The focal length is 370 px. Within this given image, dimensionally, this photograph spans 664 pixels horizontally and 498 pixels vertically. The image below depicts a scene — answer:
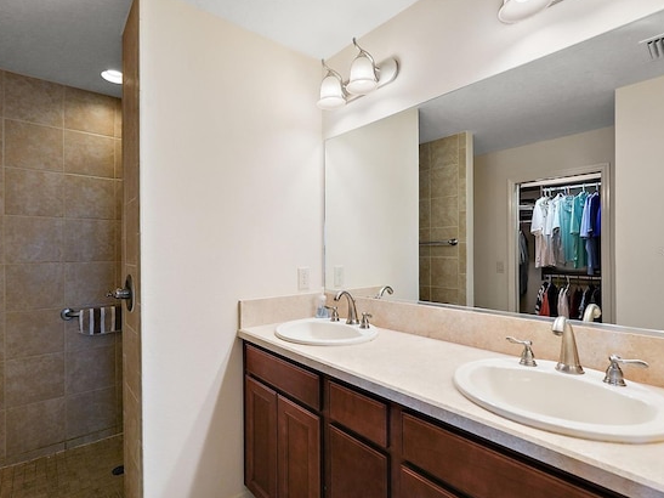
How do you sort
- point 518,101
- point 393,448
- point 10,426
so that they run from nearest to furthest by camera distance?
point 393,448 → point 518,101 → point 10,426

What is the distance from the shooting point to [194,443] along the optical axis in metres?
1.64

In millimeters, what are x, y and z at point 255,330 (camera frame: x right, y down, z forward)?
(-373, 397, 1759)

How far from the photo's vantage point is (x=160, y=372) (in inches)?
60.9

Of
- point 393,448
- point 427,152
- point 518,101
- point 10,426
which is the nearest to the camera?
point 393,448

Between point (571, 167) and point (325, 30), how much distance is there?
4.31ft

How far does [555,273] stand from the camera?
1353mm

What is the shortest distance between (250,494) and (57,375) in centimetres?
146

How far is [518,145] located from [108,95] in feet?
8.33

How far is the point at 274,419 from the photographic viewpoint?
5.15ft

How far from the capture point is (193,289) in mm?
1641

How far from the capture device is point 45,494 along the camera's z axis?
73.0 inches

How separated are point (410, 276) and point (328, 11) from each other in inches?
51.4

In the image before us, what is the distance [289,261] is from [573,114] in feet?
4.49

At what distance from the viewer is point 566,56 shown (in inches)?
51.1

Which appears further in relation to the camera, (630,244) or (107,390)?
(107,390)

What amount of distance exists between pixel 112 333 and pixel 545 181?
2.65 meters

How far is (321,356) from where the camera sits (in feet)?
4.49

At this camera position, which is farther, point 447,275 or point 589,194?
point 447,275

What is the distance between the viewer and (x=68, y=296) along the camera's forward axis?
2.28m

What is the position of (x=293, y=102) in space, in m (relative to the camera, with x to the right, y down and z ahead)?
(-0.22, -0.81, 2.03)

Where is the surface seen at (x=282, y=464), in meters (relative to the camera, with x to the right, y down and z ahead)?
(-0.21, 0.90, 1.52)

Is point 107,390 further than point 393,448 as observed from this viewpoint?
Yes
